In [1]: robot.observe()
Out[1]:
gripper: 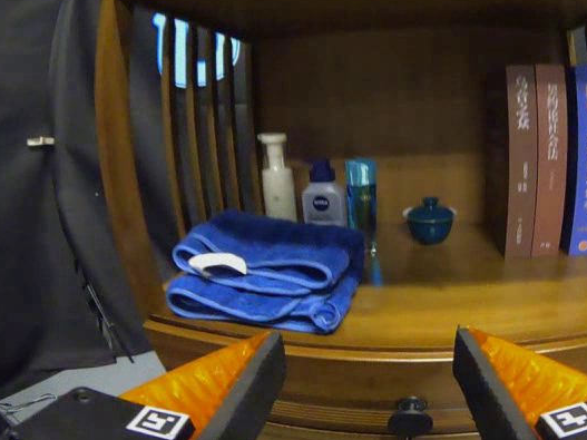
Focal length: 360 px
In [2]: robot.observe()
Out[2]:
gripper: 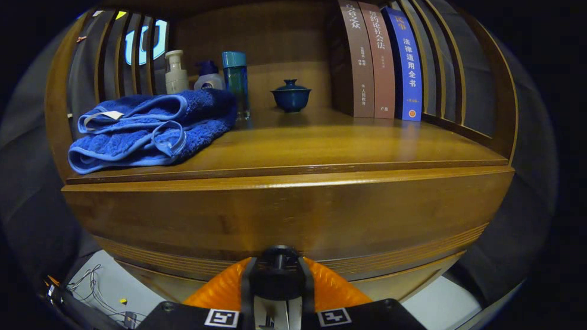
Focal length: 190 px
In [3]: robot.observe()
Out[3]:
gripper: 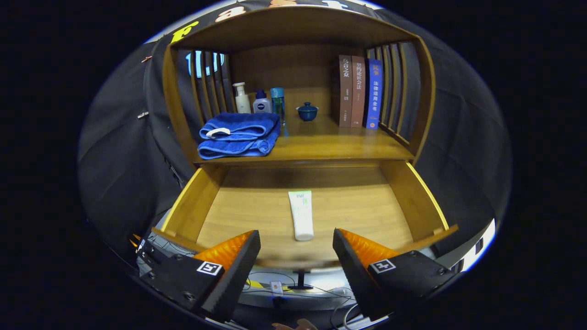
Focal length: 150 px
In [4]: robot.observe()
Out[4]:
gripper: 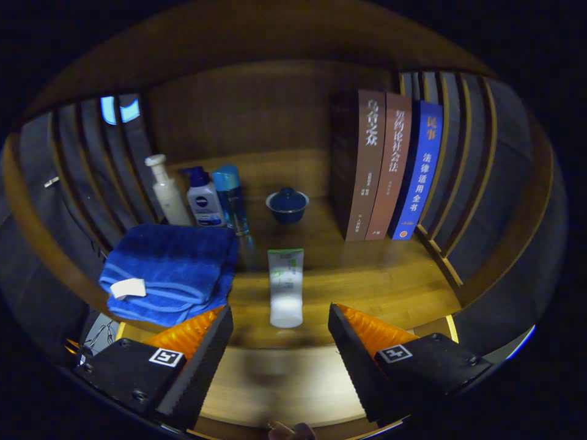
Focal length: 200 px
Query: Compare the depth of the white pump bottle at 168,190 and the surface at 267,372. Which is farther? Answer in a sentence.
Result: Of the white pump bottle at 168,190 and the surface at 267,372, the camera is farther from the white pump bottle at 168,190.
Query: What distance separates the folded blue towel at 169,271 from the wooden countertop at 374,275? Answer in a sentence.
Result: The real-world distance between the folded blue towel at 169,271 and the wooden countertop at 374,275 is approximately 0.273 m.
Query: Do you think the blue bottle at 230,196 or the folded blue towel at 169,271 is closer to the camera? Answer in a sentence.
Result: Comparing how far the blue bottle at 230,196 and the folded blue towel at 169,271 are from the camera, the nearer is the folded blue towel.
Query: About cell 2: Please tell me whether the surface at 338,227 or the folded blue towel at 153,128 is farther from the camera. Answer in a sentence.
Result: From the camera's viewpoint, the farther of the surface at 338,227 and the folded blue towel at 153,128 is the folded blue towel at 153,128.
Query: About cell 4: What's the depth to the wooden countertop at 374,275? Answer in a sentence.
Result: From where the picture was taken, the wooden countertop at 374,275 is about 0.263 m away.
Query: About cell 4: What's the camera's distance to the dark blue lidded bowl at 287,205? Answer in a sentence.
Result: The dark blue lidded bowl at 287,205 is at a depth of 0.343 m.
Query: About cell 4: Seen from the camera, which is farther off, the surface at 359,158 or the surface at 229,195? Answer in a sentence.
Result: Depth comparison of the surface at 359,158 and the surface at 229,195: the farther is the surface at 229,195.
